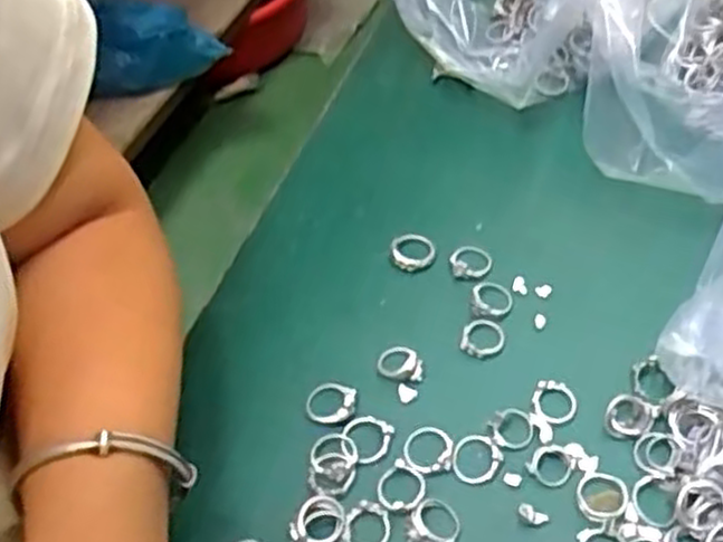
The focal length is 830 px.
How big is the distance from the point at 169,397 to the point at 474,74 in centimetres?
25.9

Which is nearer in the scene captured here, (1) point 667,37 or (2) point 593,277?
(2) point 593,277

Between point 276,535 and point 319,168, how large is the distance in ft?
0.677

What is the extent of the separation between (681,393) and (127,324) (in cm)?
23.5

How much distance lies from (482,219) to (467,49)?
10.3 cm

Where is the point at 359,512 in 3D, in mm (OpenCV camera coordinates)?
(-1, 101, 348)

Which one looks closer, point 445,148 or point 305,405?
point 305,405

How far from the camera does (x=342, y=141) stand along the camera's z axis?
0.481 m

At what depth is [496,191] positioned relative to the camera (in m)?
0.451

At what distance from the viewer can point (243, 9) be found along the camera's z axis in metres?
1.499

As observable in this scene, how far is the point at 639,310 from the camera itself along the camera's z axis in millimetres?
393

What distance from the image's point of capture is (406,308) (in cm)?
41.3

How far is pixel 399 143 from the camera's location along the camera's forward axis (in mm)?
482

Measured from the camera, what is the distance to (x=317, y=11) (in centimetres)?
166.6

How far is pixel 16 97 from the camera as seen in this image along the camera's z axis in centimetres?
29.6

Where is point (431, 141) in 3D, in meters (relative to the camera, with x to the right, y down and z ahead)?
(0.041, -0.076, 0.481)

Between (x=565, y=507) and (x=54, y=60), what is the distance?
0.869 ft

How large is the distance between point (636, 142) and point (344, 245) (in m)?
0.171

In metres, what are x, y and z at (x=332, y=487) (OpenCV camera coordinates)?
(-0.012, 0.092, 0.355)

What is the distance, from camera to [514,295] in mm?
411

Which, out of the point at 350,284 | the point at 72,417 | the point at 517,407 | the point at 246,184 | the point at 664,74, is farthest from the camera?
the point at 246,184

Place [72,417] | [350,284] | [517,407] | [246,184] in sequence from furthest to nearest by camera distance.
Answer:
[246,184], [350,284], [517,407], [72,417]

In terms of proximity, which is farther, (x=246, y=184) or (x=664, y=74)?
(x=246, y=184)
